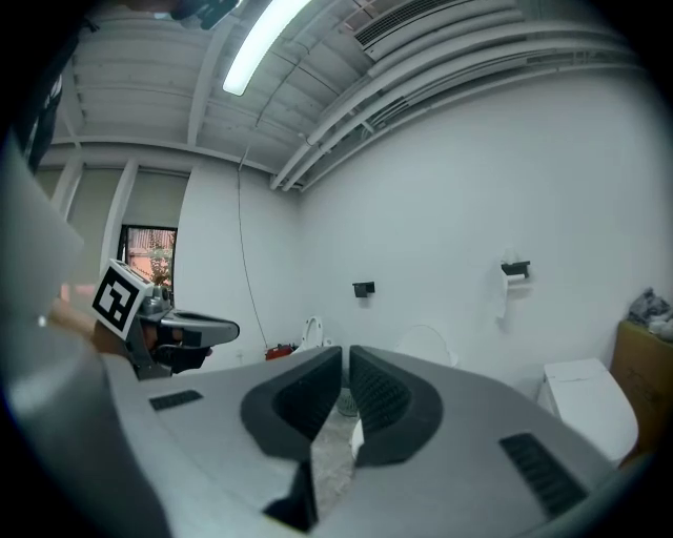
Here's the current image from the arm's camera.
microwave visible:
no
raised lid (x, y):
[425, 343]
